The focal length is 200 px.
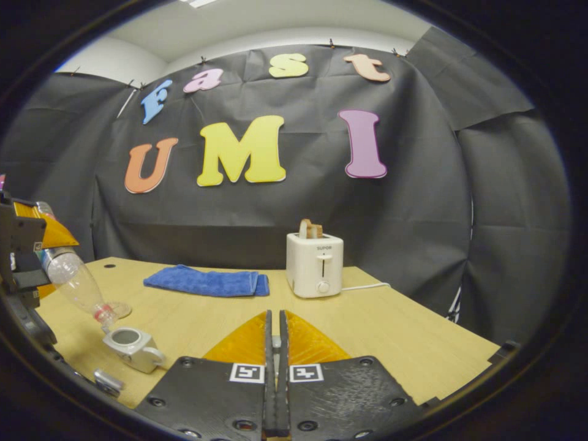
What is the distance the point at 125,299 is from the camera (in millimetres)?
333

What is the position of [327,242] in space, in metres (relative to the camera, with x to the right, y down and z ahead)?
(0.080, 0.055, 0.462)

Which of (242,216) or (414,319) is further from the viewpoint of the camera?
(242,216)

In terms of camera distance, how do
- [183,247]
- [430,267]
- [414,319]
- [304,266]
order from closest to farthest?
[414,319]
[304,266]
[430,267]
[183,247]

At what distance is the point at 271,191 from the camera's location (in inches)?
28.13

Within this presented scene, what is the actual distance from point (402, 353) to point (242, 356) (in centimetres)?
27.8

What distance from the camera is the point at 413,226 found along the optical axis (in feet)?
2.165

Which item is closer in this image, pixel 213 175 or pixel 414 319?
pixel 414 319

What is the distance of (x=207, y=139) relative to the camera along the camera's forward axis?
739 millimetres

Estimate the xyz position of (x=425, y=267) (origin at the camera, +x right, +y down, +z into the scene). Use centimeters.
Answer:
(52.1, 19.0, 64.3)

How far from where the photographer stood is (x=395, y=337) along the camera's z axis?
0.835ft

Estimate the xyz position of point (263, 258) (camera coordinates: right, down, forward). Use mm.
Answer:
(-112, 159, 738)

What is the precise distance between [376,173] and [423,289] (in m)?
0.539

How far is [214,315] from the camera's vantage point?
349 mm

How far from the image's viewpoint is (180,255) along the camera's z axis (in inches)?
29.36

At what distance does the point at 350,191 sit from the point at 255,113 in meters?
0.525

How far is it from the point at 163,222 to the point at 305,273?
0.657 m

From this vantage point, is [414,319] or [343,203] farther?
[343,203]

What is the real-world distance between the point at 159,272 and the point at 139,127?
2.988 feet

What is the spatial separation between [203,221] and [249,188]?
23.2 centimetres

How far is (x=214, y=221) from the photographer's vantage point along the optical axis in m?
0.726

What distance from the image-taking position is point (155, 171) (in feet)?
2.434

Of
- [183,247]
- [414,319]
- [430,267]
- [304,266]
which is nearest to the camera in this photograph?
[414,319]
